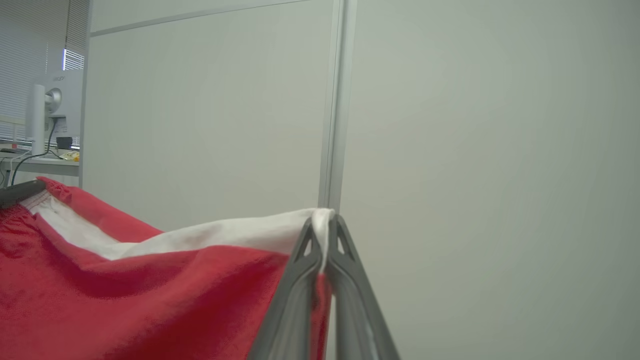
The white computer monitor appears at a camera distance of 1253 millimetres.
